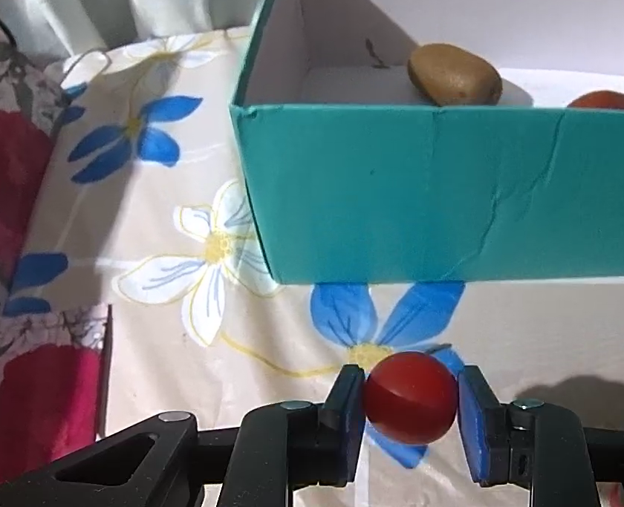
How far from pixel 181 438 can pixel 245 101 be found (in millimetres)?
169

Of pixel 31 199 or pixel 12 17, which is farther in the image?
pixel 12 17

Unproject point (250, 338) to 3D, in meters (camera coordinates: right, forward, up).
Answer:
(-0.030, 0.263, -0.040)

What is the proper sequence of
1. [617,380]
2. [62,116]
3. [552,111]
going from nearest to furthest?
[552,111] < [617,380] < [62,116]

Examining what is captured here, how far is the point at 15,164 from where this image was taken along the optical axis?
33.6cm

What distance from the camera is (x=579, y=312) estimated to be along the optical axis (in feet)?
0.835

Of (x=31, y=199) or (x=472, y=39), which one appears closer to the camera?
(x=31, y=199)

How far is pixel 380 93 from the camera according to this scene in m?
0.383

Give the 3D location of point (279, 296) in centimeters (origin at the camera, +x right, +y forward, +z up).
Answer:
(-1.7, 28.2, -2.2)

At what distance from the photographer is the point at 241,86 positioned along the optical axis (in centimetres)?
21.9

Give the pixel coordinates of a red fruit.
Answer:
(606, 102)

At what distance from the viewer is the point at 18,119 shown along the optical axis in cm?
34.8

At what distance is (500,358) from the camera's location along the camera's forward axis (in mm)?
245

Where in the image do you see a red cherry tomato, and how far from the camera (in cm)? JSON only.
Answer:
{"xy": [408, 397], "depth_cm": 13.1}

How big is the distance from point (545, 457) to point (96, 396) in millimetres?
230

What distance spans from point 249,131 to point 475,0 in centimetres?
23.8

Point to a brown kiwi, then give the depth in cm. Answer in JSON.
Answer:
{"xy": [453, 76], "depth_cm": 33.7}

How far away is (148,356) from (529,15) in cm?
33.8

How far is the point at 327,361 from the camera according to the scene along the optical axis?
255mm

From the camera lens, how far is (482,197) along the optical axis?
22.5 cm

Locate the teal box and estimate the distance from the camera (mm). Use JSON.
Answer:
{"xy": [478, 185], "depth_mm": 220}
